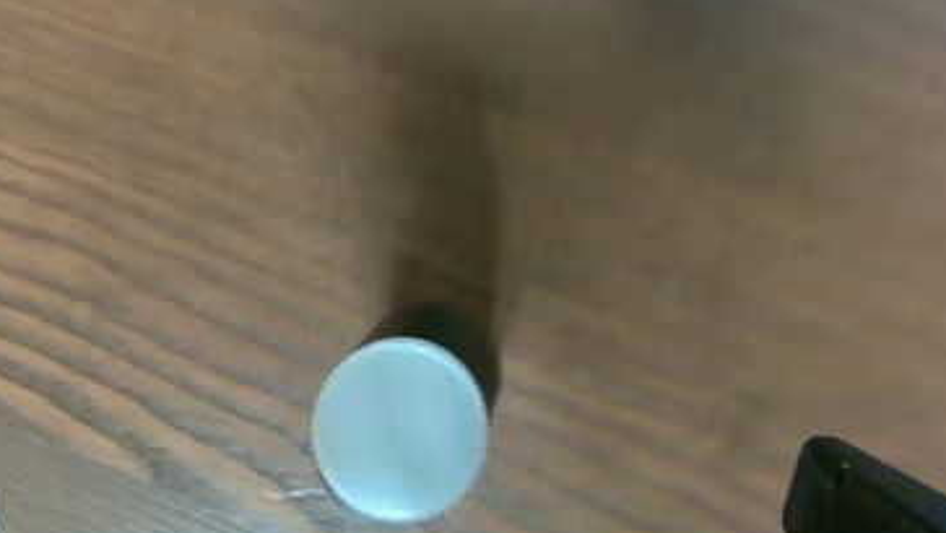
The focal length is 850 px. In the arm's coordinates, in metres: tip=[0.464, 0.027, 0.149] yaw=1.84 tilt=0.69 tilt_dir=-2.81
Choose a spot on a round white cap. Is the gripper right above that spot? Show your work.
Round white cap: pixel (401, 427)
Where the gripper would land: (373, 457)
Error right in the picture ≈ 0.004 m
Error up in the picture ≈ 0.004 m
Picture right, in the arm's axes = (cos(yaw), sin(yaw)) = (cos(1.84), sin(1.84)) = (-0.266, 0.964)
Picture up, in the arm's axes = (-sin(yaw), cos(yaw)) = (-0.964, -0.266)
Move = error right · picture right + error up · picture up = 0.004 · (-0.266, 0.964) + 0.004 · (-0.964, -0.266) = (-0.005, 0.003) m
Target = tip + move = (0.464, 0.027) + (-0.005, 0.003) = (0.459, 0.030) m
Length of the move = √((-0.005)² + 0.003²) = 0.006 m
Lined up (within 0.02 m)? 0.006 < 0.02, so yes
